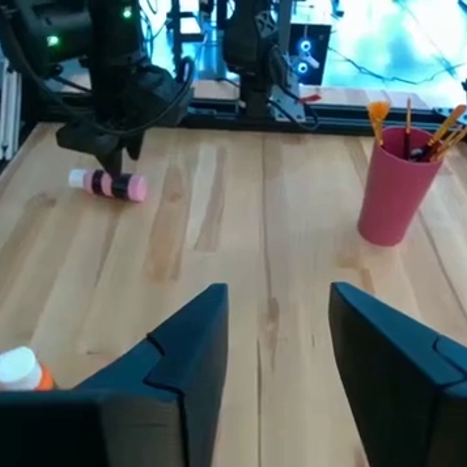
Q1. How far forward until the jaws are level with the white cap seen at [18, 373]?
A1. About 5.4 inches.

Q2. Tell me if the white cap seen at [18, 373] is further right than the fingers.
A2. No.

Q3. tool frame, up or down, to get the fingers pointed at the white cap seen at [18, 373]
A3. Down.

